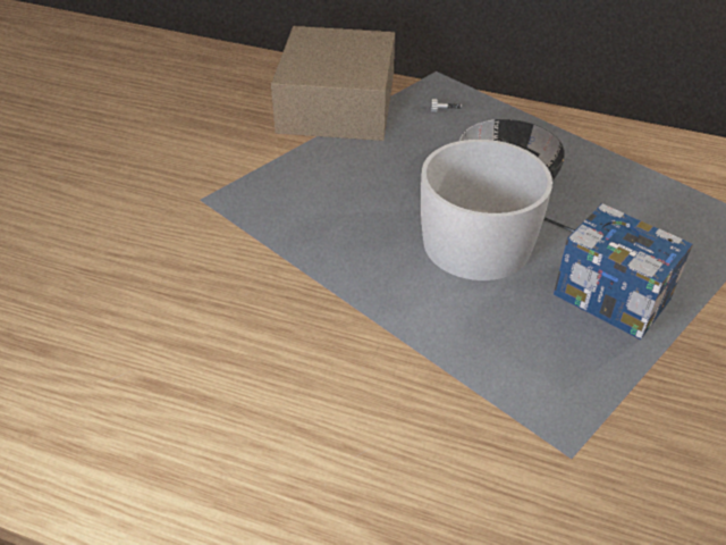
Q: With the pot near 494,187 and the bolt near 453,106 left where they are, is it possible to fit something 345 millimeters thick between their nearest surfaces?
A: No.
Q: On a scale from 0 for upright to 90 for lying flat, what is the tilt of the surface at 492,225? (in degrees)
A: 1 deg.
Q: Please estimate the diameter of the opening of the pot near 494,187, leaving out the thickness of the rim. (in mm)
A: 127 millimeters.
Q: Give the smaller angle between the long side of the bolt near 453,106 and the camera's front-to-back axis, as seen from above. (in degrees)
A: 88 deg.
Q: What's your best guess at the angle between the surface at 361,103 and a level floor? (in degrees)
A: 90 deg.
